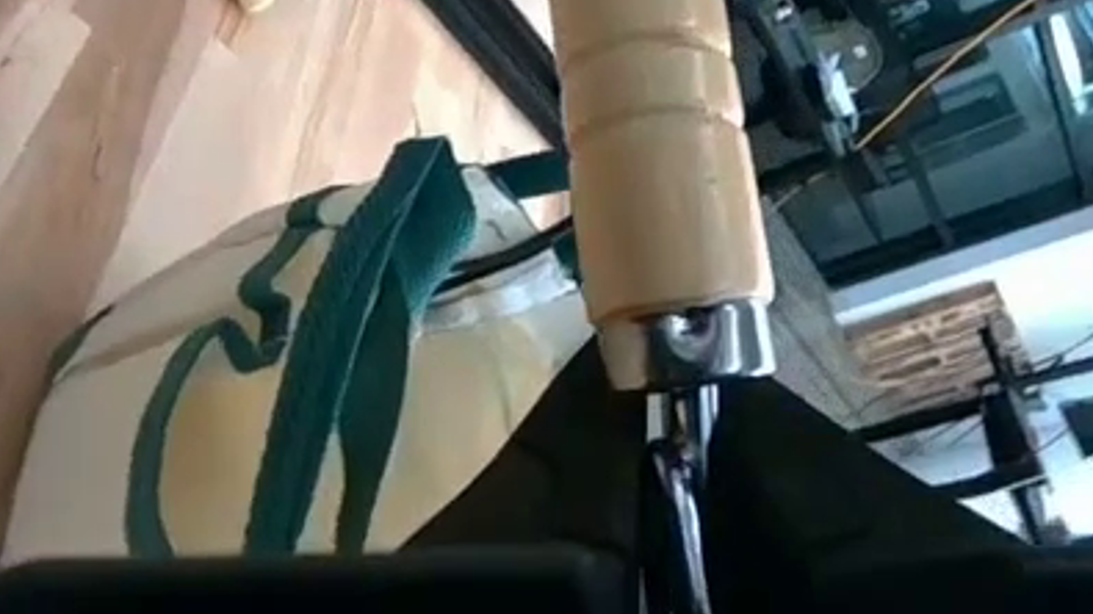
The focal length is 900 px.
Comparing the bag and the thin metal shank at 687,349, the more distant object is the bag.
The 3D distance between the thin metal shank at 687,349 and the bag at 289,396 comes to 107 mm.
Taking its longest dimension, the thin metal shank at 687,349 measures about 16 mm.
